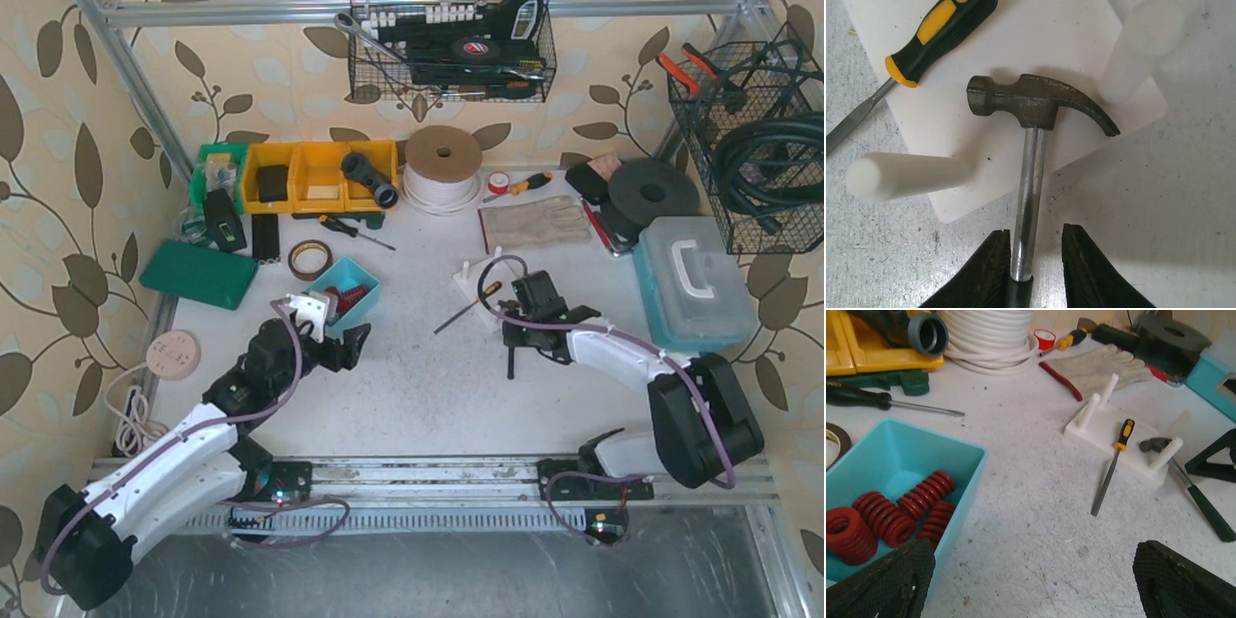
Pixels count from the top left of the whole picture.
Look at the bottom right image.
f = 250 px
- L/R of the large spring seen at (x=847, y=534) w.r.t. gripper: Left.
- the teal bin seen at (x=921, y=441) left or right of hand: Left.
